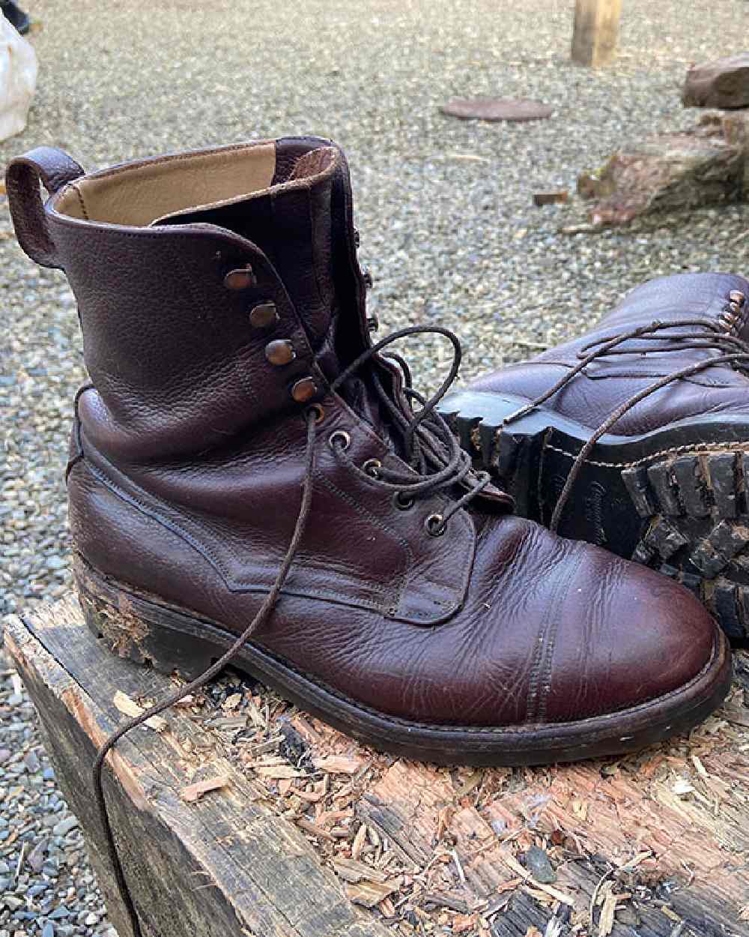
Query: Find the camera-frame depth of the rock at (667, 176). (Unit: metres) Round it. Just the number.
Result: 3.8
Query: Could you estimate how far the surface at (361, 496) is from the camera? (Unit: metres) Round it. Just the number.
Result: 1.3
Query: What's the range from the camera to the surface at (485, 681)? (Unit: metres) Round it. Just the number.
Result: 1.3
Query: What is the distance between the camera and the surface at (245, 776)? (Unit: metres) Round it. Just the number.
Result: 1.4
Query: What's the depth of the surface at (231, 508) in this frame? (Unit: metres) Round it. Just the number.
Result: 1.4
